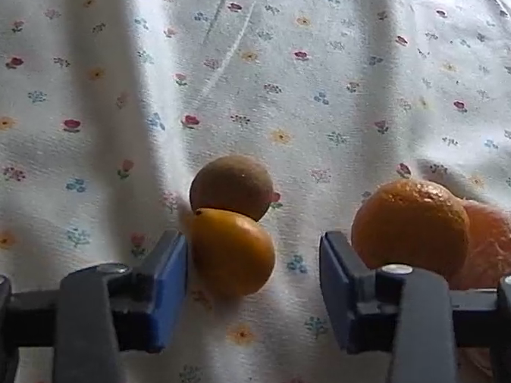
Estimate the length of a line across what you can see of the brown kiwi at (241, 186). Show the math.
Physical span ~ 2.5 cm
Opposite edges: (194, 178), (273, 192)
Span in the image = sqrt((273 - 194)**2 + (192 - 178)**2) = 80 px
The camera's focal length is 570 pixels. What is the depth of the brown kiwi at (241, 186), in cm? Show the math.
Depth = focal length * physical span / span in the image = 570 * 2.5 / 80 = 17.8 cm
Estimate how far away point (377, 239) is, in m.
0.169
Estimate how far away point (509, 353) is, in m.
0.077
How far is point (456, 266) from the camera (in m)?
0.168
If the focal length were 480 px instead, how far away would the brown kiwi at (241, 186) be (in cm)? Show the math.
Depth = focal length * physical span / span in the image = 480 * 2.5 / 80 = 15.0 cm
